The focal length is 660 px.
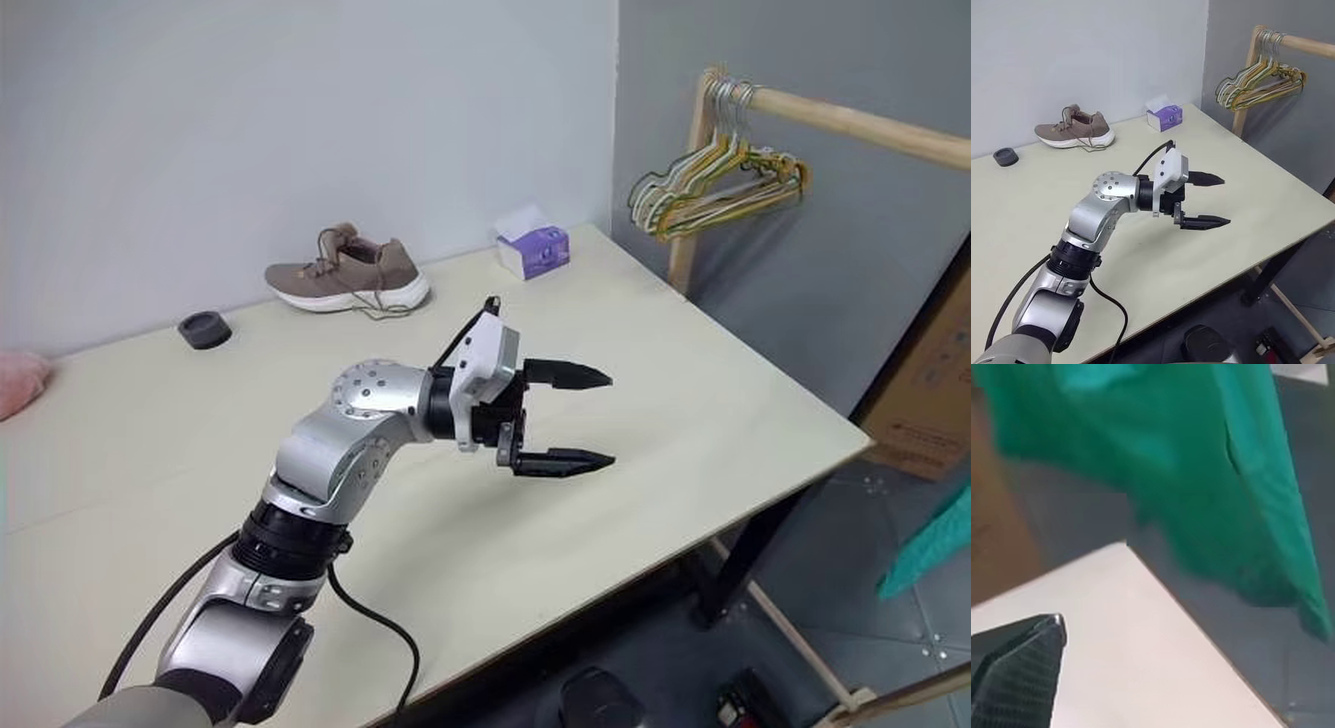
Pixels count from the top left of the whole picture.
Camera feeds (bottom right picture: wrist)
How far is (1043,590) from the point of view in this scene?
48.1cm

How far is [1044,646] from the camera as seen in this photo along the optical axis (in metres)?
0.098

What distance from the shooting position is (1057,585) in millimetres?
481

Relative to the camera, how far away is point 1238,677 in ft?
1.175
